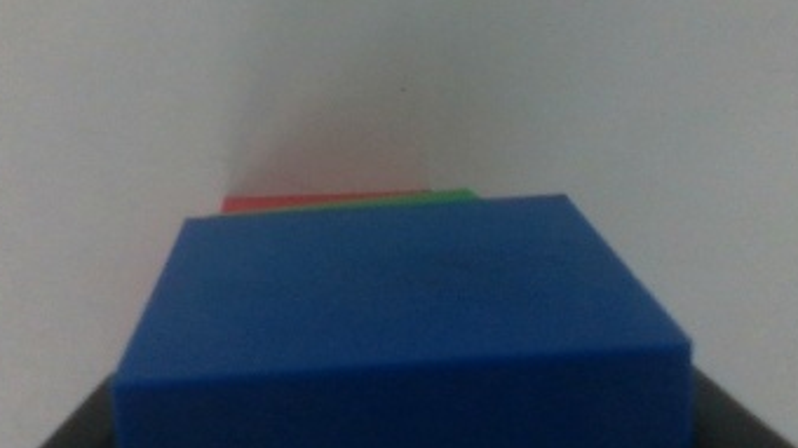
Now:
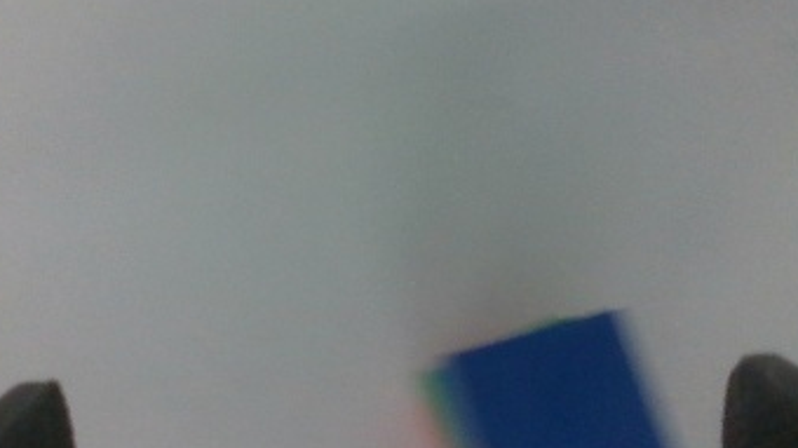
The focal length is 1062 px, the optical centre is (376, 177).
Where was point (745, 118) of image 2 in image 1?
out of view
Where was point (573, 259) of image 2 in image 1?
[574, 35]
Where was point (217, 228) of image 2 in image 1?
out of view
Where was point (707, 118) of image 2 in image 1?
out of view
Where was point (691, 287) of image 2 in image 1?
[742, 129]
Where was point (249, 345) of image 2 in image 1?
out of view
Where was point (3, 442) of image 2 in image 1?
on the gripper
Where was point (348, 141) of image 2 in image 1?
out of view
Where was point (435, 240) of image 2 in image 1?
out of view
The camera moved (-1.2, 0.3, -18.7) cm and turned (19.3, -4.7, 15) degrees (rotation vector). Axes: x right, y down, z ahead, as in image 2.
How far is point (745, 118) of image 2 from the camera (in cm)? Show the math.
Same point in image 1: out of view, so can't triangulate
Depth by eye ≈ 45.9 cm
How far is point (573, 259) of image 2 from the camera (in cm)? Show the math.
Same point in image 1: (574, 35)
Lens distortion: small
With the camera's turn undone = (574, 35) rotated by (-19.3, 4.7, -15) degrees = (669, 333)
Parallax in x = 669 - 573 = 96 px
Pixels from centre = 669 - 376 = 293 px
Depth = (focal length * move right - pixels from centre * move ahead) / parallax = (1062 * (-1.2) - 293 * (-18.7)) / 96 = (-1274.4 - (-5479.1)) / 96 = 4204.7 / 96 = 43.8 cm
